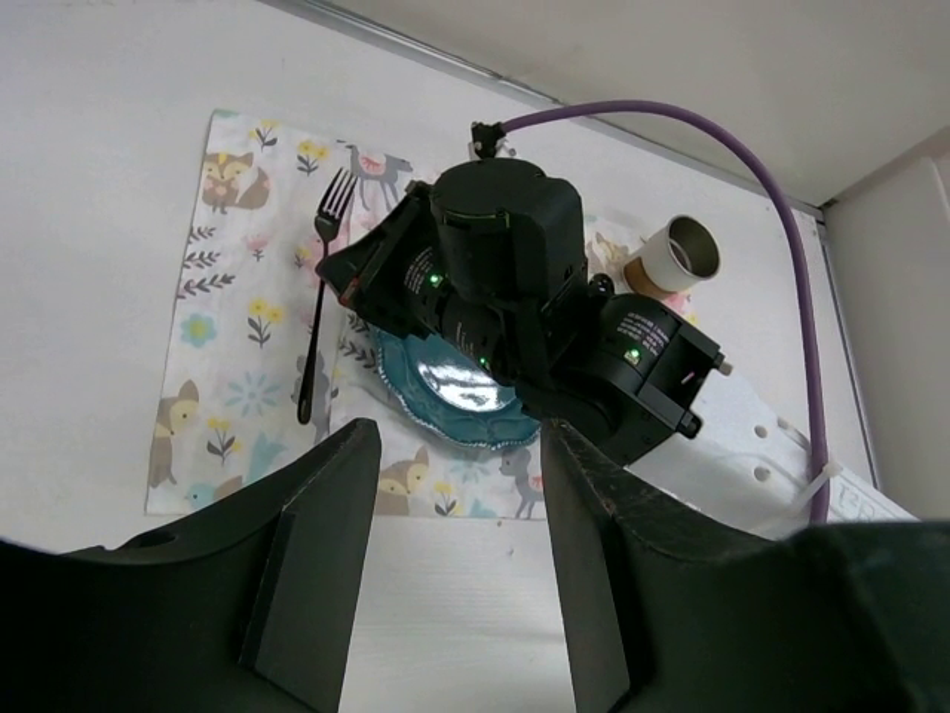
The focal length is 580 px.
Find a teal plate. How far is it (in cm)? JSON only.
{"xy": [447, 394], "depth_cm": 52.0}
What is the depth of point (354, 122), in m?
0.572
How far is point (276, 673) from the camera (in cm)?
7.7
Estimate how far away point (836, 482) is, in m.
0.283
